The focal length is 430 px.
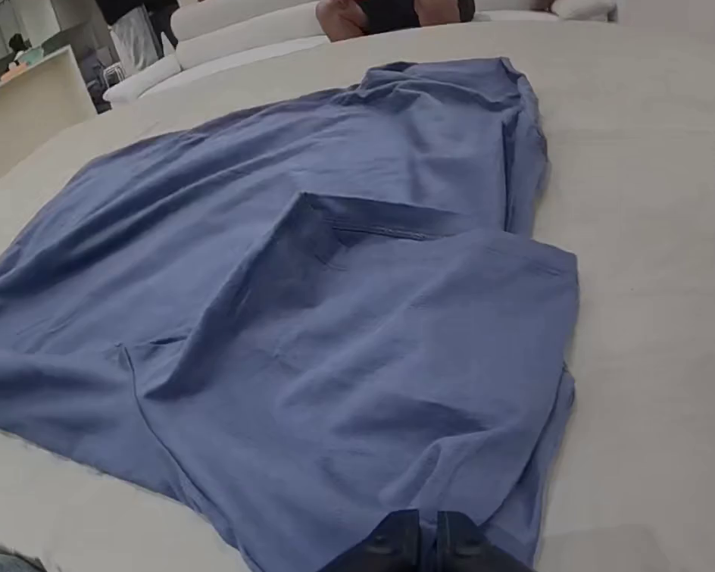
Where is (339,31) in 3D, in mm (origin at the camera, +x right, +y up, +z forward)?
(-107, 1081, 1653)

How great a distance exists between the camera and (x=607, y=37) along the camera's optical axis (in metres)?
0.632

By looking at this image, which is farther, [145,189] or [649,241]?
[145,189]

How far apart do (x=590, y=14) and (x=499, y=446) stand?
1.989 metres

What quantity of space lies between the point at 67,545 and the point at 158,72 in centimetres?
291.8

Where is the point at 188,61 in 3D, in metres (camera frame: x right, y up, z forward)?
(-1.137, 1.477, 2.510)

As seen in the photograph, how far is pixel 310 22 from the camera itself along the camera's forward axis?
221.7 centimetres

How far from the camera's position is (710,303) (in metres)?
0.168

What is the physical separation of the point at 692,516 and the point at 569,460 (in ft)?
0.175

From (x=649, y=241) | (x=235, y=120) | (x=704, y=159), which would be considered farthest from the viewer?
(x=235, y=120)

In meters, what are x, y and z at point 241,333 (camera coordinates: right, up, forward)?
(-0.057, -0.022, 0.208)

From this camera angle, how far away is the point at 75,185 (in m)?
0.532

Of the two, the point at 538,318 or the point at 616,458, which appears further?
the point at 538,318

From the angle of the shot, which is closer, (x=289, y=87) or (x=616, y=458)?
(x=616, y=458)

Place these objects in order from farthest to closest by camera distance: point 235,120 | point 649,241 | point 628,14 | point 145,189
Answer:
point 628,14, point 235,120, point 145,189, point 649,241

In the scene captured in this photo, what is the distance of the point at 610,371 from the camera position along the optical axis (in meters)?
0.160

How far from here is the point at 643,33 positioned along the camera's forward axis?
663 millimetres

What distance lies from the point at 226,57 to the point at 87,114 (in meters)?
2.800

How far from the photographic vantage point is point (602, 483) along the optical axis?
12.8 cm

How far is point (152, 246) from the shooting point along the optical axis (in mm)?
326

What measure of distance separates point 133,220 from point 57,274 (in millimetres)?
83

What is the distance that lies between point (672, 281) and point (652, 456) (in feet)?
0.341

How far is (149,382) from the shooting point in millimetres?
197
